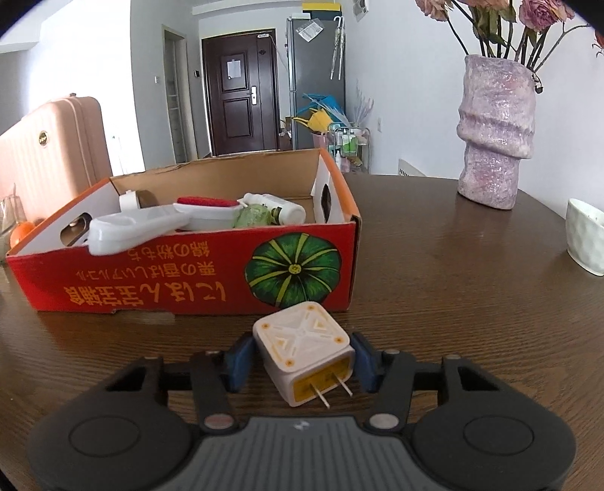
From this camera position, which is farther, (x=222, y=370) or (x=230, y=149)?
(x=230, y=149)

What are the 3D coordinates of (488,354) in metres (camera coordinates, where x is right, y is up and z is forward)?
(0.125, -0.055, 0.154)

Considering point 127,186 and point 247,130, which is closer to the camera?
point 127,186

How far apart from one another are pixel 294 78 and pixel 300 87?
109 millimetres

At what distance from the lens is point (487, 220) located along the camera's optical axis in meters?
0.328

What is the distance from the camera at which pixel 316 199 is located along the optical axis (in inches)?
13.06

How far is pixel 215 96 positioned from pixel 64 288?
4686 mm

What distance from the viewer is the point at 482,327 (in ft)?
0.573

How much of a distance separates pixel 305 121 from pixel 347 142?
921mm

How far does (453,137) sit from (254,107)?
157.34 inches

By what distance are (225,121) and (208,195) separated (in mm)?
4444

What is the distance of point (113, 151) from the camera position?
6.921 feet

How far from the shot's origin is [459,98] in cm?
66.8

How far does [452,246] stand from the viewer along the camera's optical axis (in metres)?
0.268

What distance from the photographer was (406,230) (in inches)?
11.72

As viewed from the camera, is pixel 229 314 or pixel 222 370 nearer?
pixel 222 370

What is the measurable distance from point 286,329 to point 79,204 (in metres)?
0.338

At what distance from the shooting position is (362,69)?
1665 millimetres

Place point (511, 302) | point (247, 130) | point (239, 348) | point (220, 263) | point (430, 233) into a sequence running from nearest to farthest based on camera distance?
point (239, 348) → point (220, 263) → point (511, 302) → point (430, 233) → point (247, 130)

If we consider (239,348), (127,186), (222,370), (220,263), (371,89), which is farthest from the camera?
(371,89)

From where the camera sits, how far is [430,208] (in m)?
0.353

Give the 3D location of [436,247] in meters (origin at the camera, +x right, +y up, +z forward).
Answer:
(0.139, 0.026, 0.267)

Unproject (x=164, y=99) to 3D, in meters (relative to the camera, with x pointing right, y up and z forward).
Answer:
(-1.592, 1.999, 2.498)
